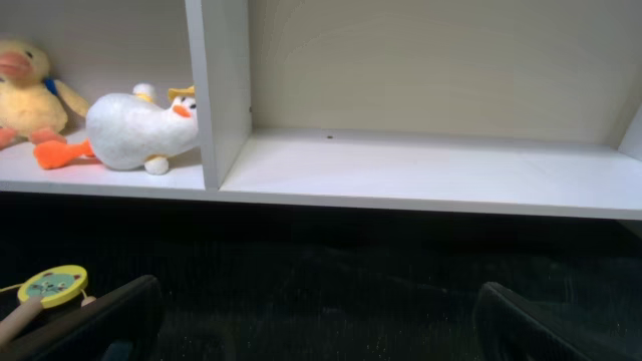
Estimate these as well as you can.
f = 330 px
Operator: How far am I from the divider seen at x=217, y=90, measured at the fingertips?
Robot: My estimate: 25 centimeters.
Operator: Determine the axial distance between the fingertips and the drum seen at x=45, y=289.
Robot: 13 centimeters forward.
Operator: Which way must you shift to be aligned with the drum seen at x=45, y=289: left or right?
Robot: Left.
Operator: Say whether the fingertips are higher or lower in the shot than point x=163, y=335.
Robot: In the shot, the fingertips appear higher than point x=163, y=335.
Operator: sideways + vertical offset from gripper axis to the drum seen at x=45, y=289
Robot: It's 24 centimeters left and 14 centimeters down.
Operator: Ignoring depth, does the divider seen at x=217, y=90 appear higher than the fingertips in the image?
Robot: Yes.
